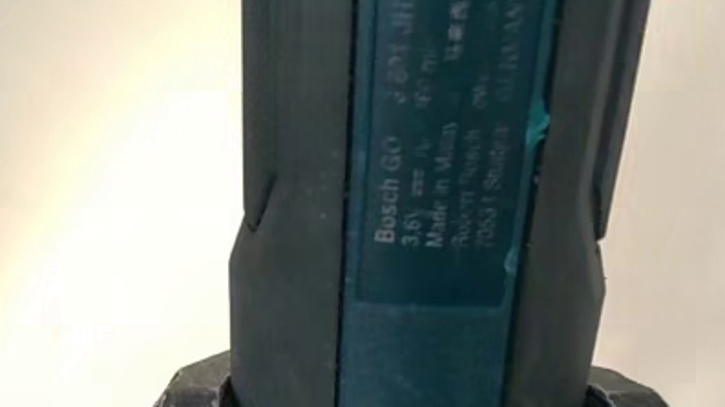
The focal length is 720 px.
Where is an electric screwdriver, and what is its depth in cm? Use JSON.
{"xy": [444, 8], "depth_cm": 5.5}
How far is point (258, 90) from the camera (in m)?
0.063
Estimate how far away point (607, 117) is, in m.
0.061
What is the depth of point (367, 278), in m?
0.060
